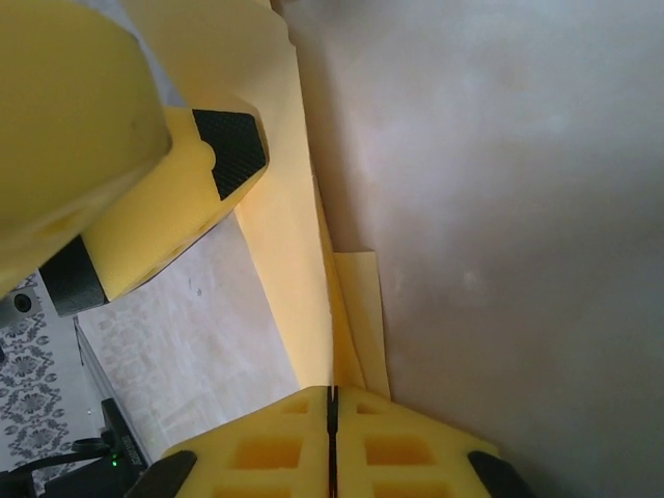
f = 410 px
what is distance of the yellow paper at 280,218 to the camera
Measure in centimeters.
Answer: 10.1 centimeters
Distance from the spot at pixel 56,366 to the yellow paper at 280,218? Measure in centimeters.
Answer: 63.0 centimeters
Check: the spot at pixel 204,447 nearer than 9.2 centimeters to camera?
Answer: Yes
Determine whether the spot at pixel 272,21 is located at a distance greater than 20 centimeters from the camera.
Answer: No
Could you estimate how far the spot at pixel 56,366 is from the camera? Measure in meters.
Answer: 0.575 meters
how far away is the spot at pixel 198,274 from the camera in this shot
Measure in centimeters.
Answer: 16.0 centimeters
